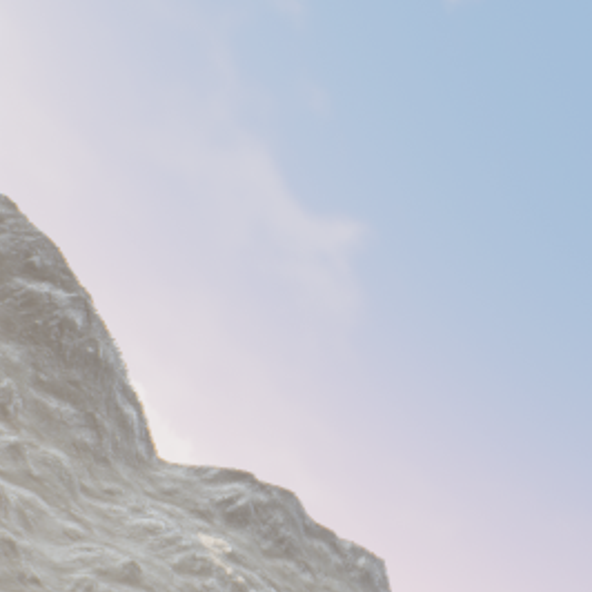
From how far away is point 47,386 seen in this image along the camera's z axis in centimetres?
8787

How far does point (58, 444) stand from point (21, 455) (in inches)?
404

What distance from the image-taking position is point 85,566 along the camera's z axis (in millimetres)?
60417

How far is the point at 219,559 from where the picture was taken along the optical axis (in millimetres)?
81873

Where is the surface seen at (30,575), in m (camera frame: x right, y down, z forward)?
(-16.88, 19.06, 52.82)

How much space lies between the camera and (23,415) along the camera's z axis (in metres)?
80.4

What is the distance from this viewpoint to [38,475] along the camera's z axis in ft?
236

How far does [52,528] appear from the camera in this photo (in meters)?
64.3

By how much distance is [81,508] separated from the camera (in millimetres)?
73828

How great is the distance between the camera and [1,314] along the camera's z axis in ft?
292

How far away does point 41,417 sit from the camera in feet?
272

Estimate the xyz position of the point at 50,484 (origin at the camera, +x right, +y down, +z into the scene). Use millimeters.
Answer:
(-21352, 17726, 72408)

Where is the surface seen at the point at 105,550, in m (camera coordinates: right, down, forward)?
(-15.49, 22.60, 67.19)
